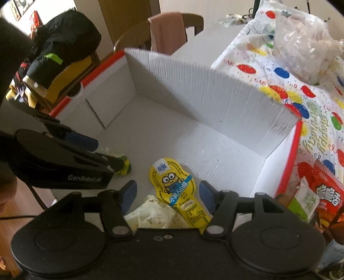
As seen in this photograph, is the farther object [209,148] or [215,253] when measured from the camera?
[209,148]

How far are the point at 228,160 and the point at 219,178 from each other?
3.2cm

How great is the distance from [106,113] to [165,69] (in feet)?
0.413

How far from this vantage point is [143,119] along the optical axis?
0.273 metres

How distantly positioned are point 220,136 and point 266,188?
11.7 cm

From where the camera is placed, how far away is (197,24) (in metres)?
0.540

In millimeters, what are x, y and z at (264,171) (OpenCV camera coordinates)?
(132, 34, 191)

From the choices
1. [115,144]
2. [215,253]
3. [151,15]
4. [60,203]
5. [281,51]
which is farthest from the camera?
[151,15]

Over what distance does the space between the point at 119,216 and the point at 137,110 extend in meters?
0.241

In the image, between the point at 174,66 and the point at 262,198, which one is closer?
the point at 262,198

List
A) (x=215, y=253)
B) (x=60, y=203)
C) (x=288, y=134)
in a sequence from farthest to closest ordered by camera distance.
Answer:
(x=288, y=134) → (x=60, y=203) → (x=215, y=253)

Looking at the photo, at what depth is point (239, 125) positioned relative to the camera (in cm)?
20.3

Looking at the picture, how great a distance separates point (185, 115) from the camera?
0.869 ft

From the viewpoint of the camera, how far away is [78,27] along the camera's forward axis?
100.9 cm

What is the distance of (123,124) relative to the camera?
10.78 inches

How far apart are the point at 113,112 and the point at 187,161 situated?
15.7 centimetres

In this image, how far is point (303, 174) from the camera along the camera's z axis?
0.193 meters

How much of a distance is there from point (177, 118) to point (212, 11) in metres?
0.810

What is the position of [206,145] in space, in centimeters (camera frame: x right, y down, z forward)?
(5.6, -0.3, 23.7)

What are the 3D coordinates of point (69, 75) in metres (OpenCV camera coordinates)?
(-0.960, -0.685, 1.224)

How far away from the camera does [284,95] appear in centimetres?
27.0

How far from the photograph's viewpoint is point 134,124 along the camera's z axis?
27.1cm

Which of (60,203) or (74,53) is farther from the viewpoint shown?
(74,53)
